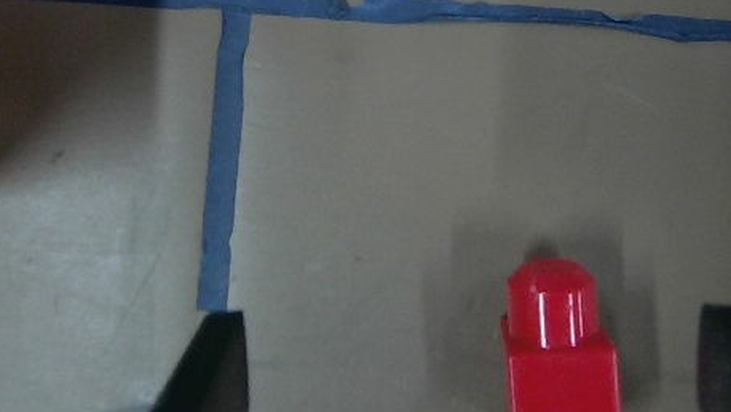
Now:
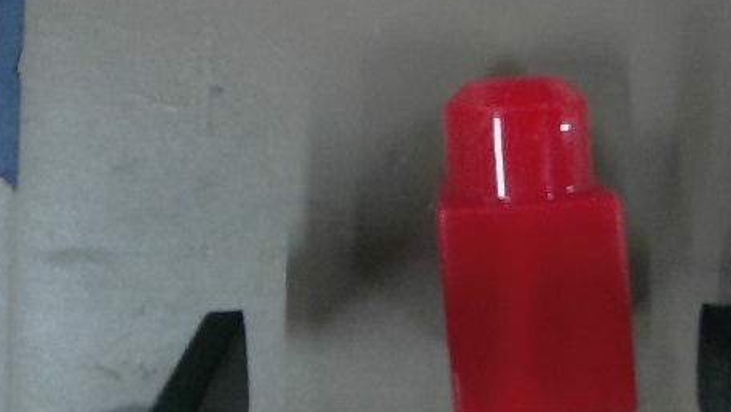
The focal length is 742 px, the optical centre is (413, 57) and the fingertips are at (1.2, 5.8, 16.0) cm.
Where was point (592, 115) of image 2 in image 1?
[598, 284]
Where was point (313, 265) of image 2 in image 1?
[418, 374]
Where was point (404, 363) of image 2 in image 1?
out of view
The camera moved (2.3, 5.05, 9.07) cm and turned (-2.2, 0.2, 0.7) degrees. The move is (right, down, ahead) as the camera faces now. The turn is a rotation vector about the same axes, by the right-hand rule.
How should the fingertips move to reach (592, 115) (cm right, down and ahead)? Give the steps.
In image 1: (598, 284)
Lens distortion: small
With the camera's turn undone = (598, 284) rotated by (2.2, -0.2, -0.7) degrees = (596, 251)
Disparity in y = 251 - 115 = 136 px
Pixels from centre = 251 - 57 = 194 px
Depth = (focal length * move down - pixels from centre * move ahead) / disparity = (742 * 5.05 - 194 * 9.07) / 136 = (3747.1 - 1759.58) / 136 = 1987.52 / 136 = 14.6 cm
Right of the camera = (x - centre x) * depth / focal length = (592 - 413) * 14.6 / 742 = 3.5 cm
Down from the camera = (y - centre y) * depth / focal length = (115 - 57) * 14.6 / 742 = 1.1 cm
Offset = (right, down, depth) - fingertips = (3.5, 1.1, 14.6) - (1.2, 5.8, 16.0) = (2.3, -4.7, -1.4) cm
Between the fingers? no
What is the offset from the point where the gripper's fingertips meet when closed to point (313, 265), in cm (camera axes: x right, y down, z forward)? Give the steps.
In image 1: (418, 374)
Lens distortion: small
With the camera's turn undone = (418, 374) rotated by (2.2, -0.2, -0.7) degrees = (419, 341)
Disparity in x = 419 - 313 = 106 px
Pixels from centre = 419 - 413 = 6 px
Depth = (focal length * move right - pixels from centre * move ahead) / disparity = (742 * 2.3 - 6 * 9.07) / 106 = (1706.6 - 54.42) / 106 = 1652.18 / 106 = 15.6 cm
Right of the camera = (x - centre x) * depth / focal length = (313 - 413) * 15.6 / 742 = -2.1 cm
Down from the camera = (y - centre y) * depth / focal length = (265 - 57) * 15.6 / 742 = 4.4 cm
Offset = (right, down, depth) - fingertips = (-2.1, 4.4, 15.6) - (1.2, 5.8, 16.0) = (-3.3, -1.4, -0.4) cm
Between the fingers? maybe
